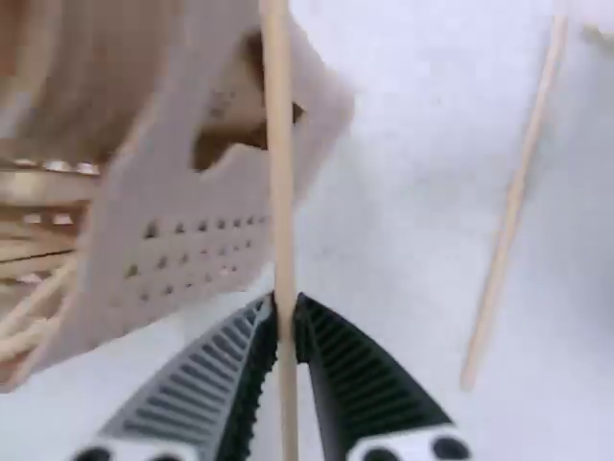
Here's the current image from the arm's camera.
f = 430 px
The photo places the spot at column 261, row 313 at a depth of 11.8cm.
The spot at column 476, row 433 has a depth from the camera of 28.5cm.
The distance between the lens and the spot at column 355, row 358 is 10.2cm.
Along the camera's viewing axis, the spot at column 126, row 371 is 33.9cm out.
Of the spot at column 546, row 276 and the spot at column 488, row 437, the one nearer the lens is the spot at column 546, row 276.
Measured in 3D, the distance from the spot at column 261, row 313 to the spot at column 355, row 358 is 3.0cm.
